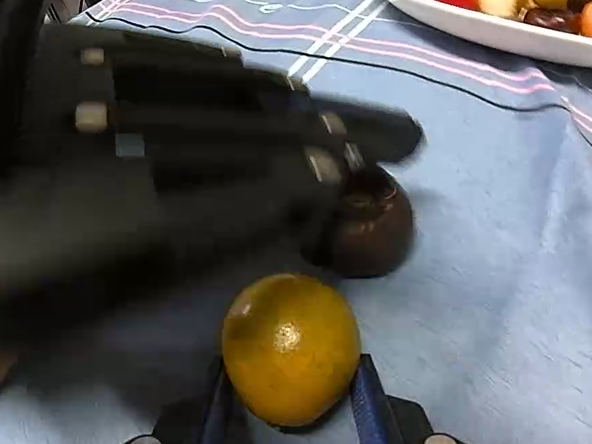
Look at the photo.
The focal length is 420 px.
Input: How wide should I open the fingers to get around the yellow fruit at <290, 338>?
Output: 3.8cm
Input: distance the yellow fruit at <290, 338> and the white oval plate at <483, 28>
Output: 21.2cm
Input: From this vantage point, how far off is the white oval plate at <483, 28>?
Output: 19.9cm
